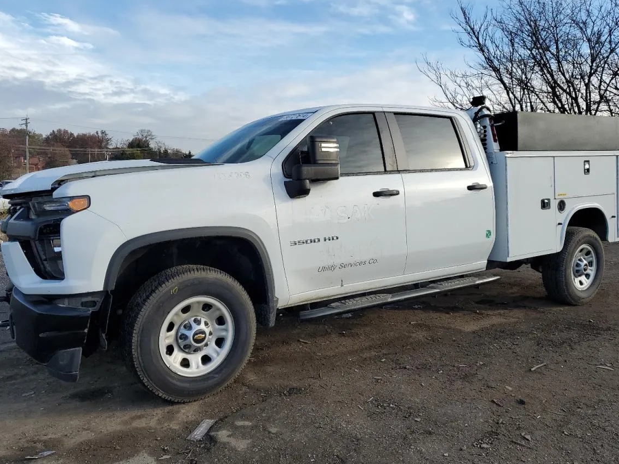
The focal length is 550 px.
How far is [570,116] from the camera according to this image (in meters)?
5.75

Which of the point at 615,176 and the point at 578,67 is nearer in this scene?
the point at 615,176

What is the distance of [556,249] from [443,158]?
1.85 metres

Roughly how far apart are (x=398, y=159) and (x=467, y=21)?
16716mm

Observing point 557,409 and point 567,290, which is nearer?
point 557,409

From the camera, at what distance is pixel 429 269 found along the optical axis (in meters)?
4.89

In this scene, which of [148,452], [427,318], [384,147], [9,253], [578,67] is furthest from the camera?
[578,67]

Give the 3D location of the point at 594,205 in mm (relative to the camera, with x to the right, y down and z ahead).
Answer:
(3224, -295, 6095)

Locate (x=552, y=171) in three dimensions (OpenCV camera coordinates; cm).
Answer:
(256, -63, 566)

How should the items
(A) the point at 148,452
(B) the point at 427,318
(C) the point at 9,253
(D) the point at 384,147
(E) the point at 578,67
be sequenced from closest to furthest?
(A) the point at 148,452, (C) the point at 9,253, (D) the point at 384,147, (B) the point at 427,318, (E) the point at 578,67

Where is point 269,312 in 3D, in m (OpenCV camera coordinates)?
(-0.30, 0.59, 4.04)

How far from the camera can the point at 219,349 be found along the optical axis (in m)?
3.79

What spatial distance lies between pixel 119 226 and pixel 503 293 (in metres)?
5.06

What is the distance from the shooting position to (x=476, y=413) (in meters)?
3.42

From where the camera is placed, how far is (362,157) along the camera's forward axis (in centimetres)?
450

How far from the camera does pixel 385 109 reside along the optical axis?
4758 millimetres

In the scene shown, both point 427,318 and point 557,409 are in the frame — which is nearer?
point 557,409

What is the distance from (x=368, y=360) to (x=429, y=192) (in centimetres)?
154

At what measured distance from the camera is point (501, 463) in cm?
282

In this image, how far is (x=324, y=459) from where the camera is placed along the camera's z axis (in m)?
2.91

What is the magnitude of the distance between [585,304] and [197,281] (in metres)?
4.69

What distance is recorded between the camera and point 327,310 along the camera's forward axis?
4224 mm

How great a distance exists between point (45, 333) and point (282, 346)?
2.11 meters
